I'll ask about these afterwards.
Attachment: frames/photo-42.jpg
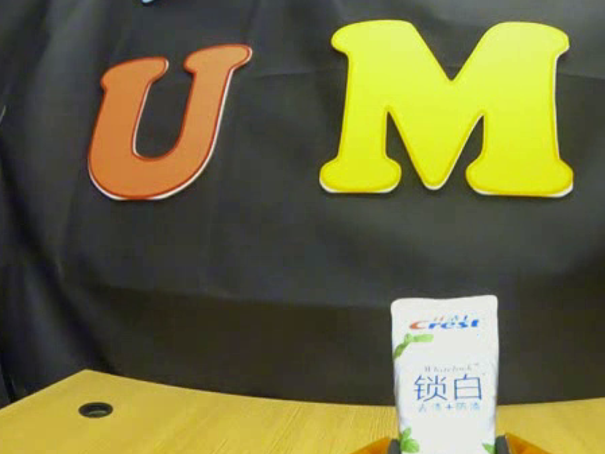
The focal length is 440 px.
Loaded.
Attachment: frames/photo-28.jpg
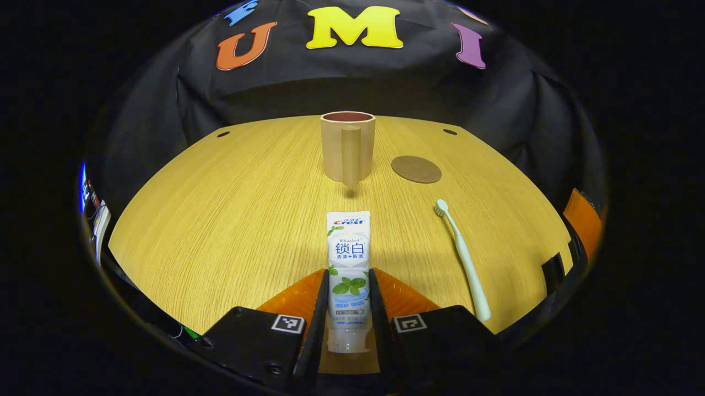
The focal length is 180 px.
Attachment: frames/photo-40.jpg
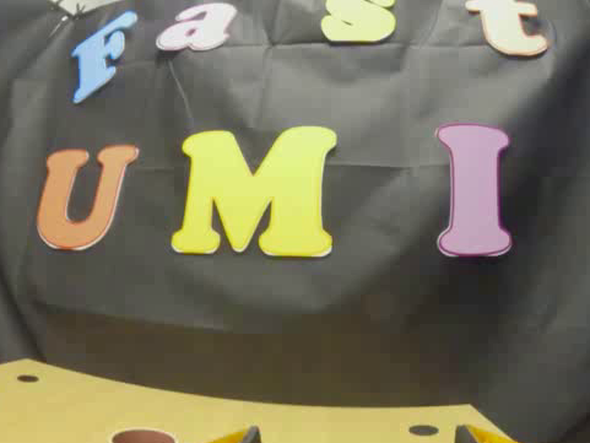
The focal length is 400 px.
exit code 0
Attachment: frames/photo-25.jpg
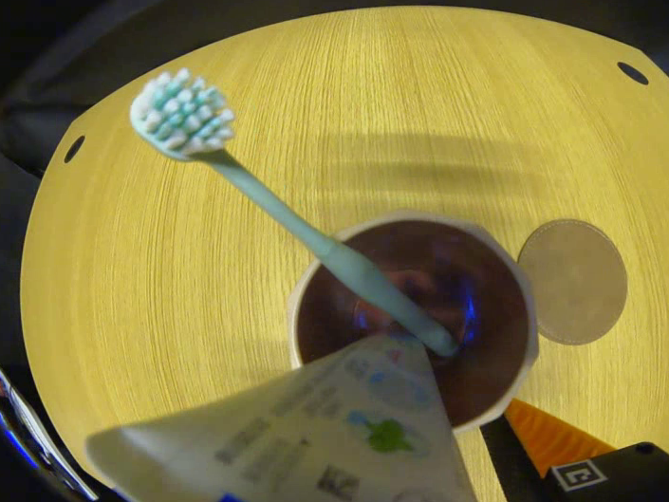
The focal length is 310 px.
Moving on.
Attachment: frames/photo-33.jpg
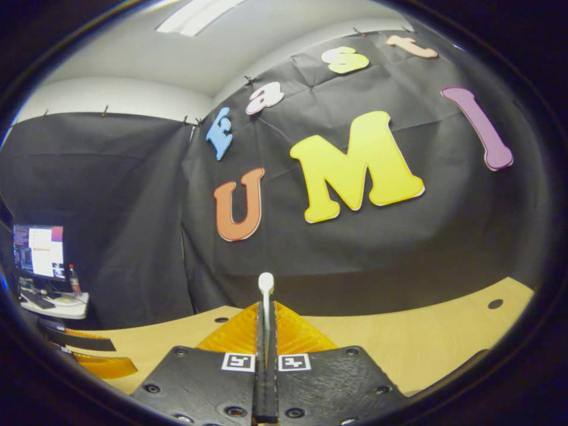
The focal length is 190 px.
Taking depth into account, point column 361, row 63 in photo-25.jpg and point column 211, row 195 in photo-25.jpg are 9.0 inches apart.
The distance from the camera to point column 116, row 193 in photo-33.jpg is 33.0 inches.
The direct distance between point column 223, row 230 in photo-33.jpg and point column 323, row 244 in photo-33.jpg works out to 19.7 inches.
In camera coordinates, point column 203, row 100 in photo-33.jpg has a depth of 70.9 inches.
